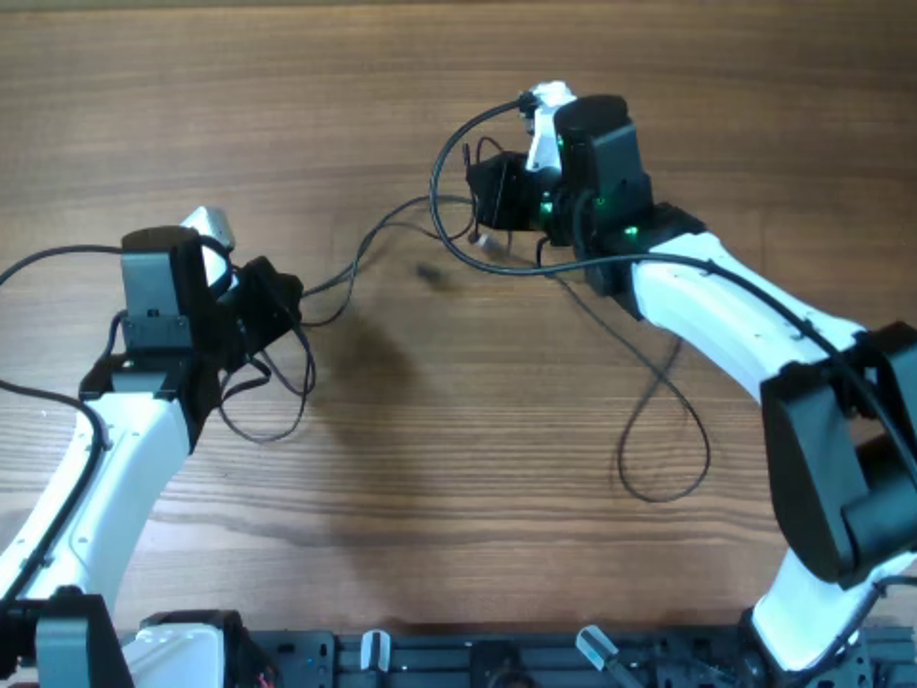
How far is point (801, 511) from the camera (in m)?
0.488
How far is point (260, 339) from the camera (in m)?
0.761
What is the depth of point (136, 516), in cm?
53.0
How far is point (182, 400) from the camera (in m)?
0.600
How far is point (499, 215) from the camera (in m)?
0.771
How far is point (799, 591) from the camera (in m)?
0.589
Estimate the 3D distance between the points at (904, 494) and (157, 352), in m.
0.505
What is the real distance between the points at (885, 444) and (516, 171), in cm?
39.0
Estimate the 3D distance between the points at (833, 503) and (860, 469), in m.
0.024
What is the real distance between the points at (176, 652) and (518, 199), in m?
0.457
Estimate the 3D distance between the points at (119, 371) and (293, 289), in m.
0.252
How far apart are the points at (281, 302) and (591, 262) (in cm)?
26.5
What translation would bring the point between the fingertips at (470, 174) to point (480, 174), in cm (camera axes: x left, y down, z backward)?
-0.9, 0.2, 0.9
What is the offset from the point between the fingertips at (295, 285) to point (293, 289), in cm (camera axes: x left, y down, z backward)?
-0.1, 0.5, 1.7
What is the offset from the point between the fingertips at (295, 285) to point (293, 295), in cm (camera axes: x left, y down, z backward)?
-0.2, 1.1, 2.4
